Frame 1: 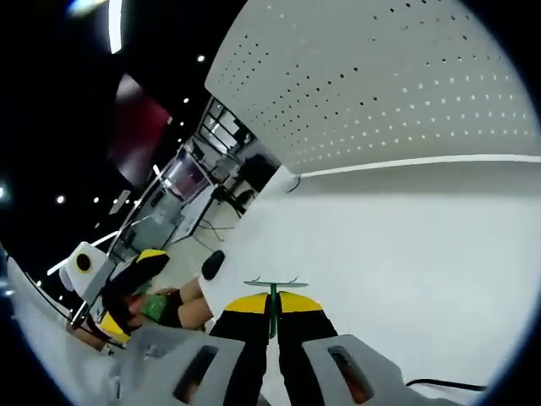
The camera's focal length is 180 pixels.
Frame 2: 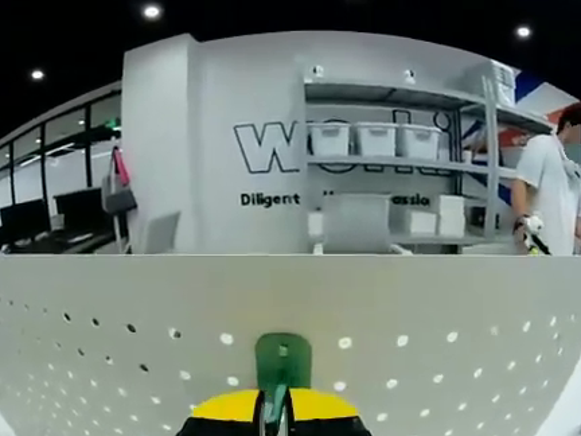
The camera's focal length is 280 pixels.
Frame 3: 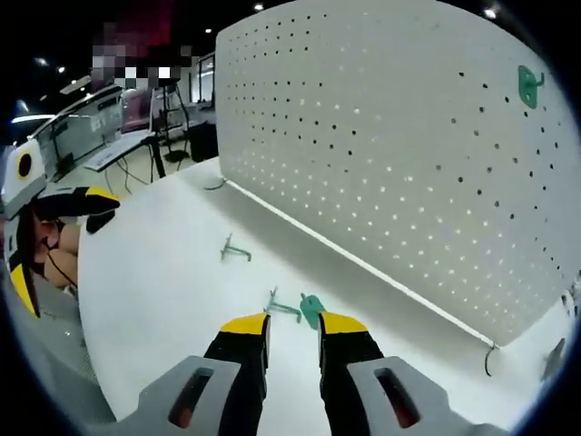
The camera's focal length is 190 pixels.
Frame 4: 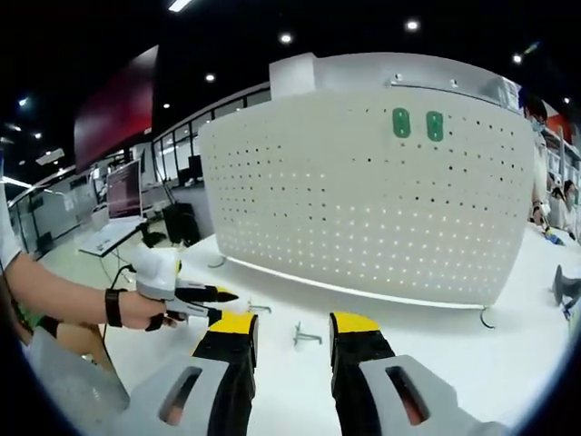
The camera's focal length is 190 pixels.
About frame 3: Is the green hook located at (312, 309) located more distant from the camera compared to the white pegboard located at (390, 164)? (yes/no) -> yes
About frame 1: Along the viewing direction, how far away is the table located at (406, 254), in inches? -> 6.4 inches
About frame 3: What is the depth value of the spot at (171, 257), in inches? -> 10.1 inches
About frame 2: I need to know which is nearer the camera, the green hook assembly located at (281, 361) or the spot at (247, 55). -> the green hook assembly located at (281, 361)
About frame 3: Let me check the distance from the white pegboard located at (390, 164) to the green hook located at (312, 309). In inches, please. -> 7.4 inches
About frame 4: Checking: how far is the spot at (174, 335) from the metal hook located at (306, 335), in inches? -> 9.6 inches
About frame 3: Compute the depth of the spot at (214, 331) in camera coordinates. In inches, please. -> 7.2 inches
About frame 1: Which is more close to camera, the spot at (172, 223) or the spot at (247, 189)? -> the spot at (247, 189)
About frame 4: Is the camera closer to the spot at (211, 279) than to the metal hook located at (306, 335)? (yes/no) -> no
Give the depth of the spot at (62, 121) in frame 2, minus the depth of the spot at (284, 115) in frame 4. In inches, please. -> 104.3 inches
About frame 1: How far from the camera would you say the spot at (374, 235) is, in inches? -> 8.5 inches
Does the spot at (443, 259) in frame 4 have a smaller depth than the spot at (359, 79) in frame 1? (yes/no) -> no
